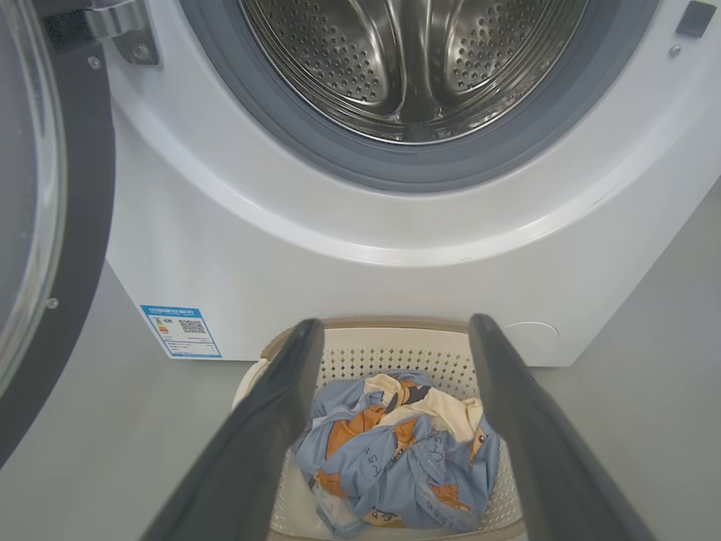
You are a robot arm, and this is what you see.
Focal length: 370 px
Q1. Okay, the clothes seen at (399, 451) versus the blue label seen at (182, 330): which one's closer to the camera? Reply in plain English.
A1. The clothes is nearer.

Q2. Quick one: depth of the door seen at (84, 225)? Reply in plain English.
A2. I'd estimate 0.240 m.

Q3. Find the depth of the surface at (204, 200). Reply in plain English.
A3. 0.326 m or so.

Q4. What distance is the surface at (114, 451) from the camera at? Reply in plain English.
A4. Around 0.455 m.

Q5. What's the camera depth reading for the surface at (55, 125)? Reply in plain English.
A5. Roughly 0.197 m.

